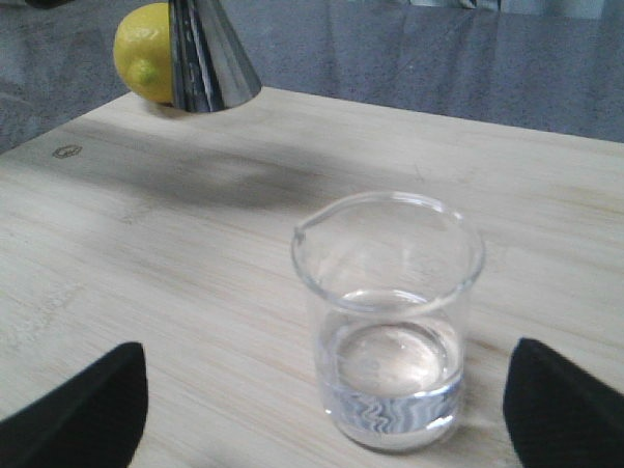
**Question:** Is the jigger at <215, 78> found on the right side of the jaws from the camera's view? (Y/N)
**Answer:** N

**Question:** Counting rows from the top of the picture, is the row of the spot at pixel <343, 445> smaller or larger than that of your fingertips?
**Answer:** larger

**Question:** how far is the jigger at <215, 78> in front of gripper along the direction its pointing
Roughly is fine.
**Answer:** 5 in

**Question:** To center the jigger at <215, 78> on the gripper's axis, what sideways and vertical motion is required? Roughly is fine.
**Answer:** left by 2 in and up by 2 in

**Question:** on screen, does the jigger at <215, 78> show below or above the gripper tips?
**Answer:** above

